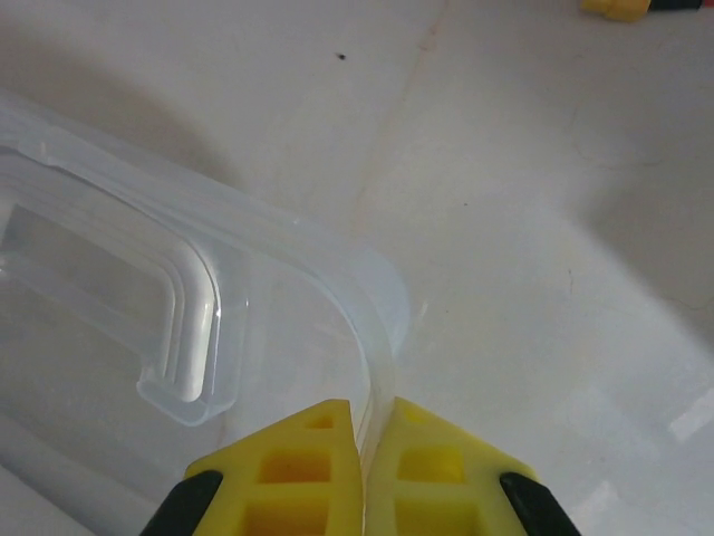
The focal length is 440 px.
**What's the z-distance of the point at x=35, y=398 from the camera in cm?**
20.1 centimeters

**Next: the point at x=585, y=102 or the point at x=150, y=151, which is closer to the camera?**
the point at x=585, y=102

**Camera-to-point at x=511, y=403 range in cm?**
14.2 centimeters

**Tell me the distance from the viewpoint to the point at x=116, y=486. In cm, please.**
19.1 centimeters

**Which is at less depth: the point at x=26, y=73 or the point at x=445, y=61?**
the point at x=445, y=61

**Find the distance between the point at x=150, y=151 and the point at x=26, y=73. In cm, please.**
7.2 centimeters

